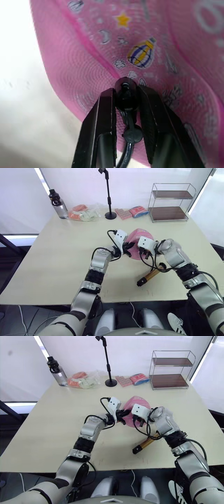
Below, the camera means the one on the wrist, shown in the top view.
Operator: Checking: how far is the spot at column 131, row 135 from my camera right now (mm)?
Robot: 90 mm.
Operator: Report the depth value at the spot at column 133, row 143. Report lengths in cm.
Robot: 9.3 cm.
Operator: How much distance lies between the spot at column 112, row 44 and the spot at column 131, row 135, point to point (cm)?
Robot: 5.9 cm.
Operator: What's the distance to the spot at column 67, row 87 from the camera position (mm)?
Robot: 102 mm.
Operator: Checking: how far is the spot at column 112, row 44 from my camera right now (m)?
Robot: 0.084 m.
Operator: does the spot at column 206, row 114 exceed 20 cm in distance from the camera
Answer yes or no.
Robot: No.
